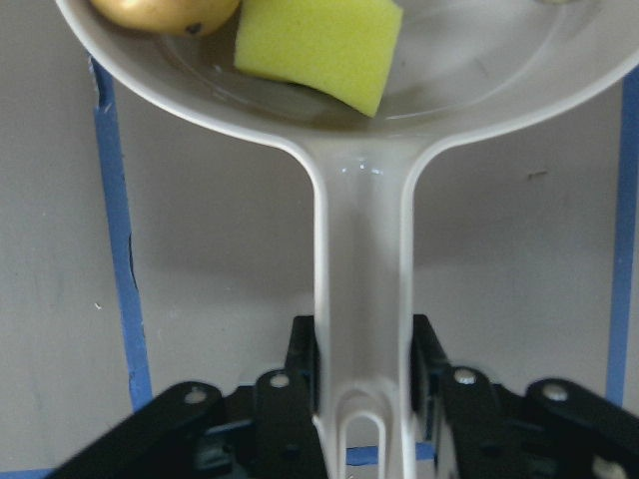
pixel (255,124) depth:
161 millimeters
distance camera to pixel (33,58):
201 millimeters
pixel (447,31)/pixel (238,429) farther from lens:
pixel (447,31)
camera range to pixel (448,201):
221 millimeters
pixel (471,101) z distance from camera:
194 millimeters
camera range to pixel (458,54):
191 millimeters
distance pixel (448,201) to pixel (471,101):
48 millimeters
